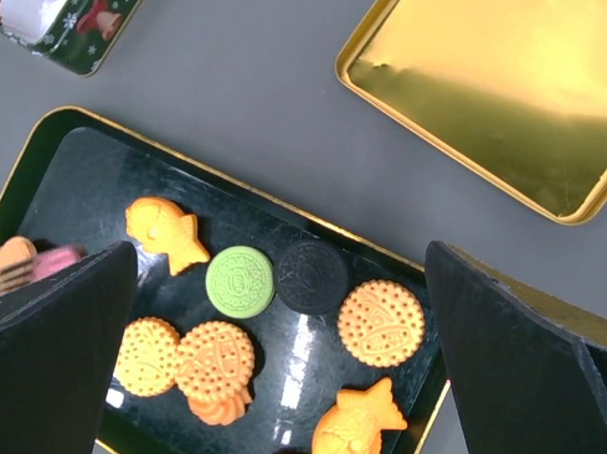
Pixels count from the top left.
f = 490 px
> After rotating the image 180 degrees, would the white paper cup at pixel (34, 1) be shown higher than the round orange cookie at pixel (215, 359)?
No
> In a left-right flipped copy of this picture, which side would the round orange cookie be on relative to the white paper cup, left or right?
Left
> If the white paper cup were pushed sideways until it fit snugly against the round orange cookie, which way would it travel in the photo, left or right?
Right
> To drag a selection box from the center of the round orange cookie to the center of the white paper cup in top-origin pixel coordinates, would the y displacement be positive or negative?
Negative
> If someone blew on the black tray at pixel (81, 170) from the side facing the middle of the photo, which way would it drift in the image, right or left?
Left
